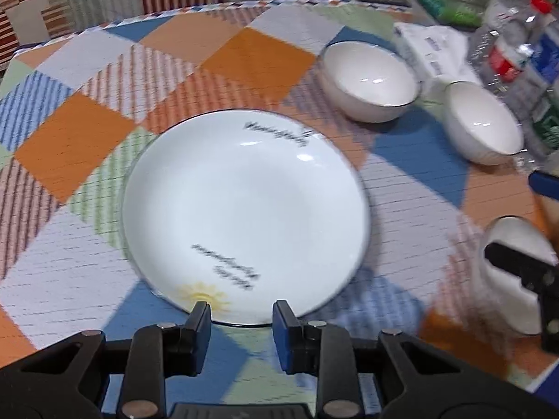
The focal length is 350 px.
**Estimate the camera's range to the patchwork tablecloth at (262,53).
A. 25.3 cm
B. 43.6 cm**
B

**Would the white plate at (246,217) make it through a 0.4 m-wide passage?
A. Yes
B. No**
A

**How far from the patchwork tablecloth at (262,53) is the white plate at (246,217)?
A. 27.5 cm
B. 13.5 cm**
A

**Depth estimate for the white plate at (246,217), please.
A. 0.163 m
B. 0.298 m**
B

